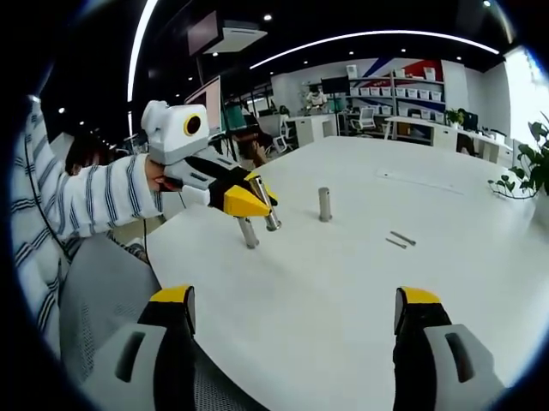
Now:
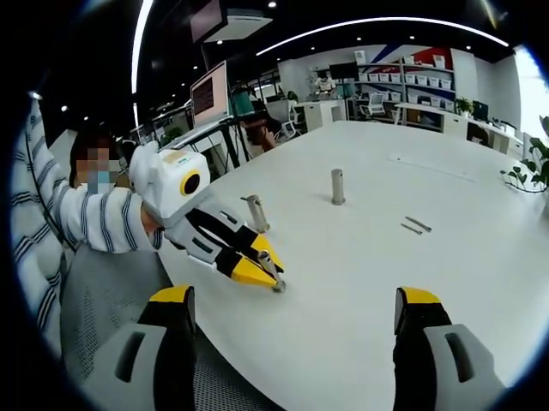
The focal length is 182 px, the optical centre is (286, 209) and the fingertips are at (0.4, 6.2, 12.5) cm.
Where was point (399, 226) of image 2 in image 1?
[384, 241]
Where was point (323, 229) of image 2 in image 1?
[311, 245]
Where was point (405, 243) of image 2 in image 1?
[391, 257]
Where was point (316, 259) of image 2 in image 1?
[306, 273]
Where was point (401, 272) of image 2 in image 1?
[388, 282]
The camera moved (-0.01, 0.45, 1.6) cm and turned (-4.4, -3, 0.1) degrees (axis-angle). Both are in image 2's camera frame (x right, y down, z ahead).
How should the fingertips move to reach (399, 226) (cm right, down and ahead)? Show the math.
In image 1: (384, 241)
Lens distortion: too large to triangulate
Depth ≈ 24.8 cm
Right of the camera ≈ 18.1 cm
Down from the camera ≈ 2.7 cm
From the fingertips = (right, down, depth) - fingertips = (18.1, 2.7, 24.8) - (0.4, 6.2, 12.5) = (17.7, -3.5, 12.3) cm
Would closing now pinch that exact spot? no
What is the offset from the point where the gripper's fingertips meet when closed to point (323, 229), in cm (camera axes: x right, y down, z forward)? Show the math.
In image 1: (311, 245)
Lens distortion: small
With the camera's turn undone = (311, 245) rotated by (4.4, 3, -0.1) degrees = (320, 231)
Disparity in x = 320 - 323 = -3 px, too small to triangulate
Depth ≈ 28.3 cm
Right of the camera ≈ 6.0 cm
Down from the camera ≈ 3.2 cm
From the fingertips = (right, down, depth) - fingertips = (6.0, 3.2, 28.3) - (0.4, 6.2, 12.5) = (5.6, -3.0, 15.8) cm
Would closing now pinch that exact spot? no
